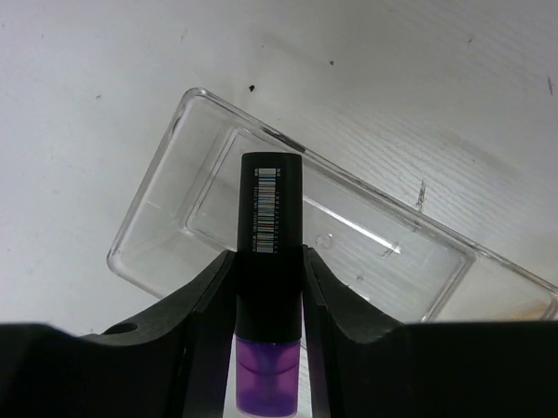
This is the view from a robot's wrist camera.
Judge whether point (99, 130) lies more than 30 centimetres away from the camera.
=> no
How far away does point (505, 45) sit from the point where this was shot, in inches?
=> about 7.0 inches
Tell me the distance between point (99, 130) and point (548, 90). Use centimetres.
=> about 23.7 centimetres
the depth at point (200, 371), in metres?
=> about 0.079 metres
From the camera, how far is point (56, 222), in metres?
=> about 0.218 metres
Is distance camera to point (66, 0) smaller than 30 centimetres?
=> yes
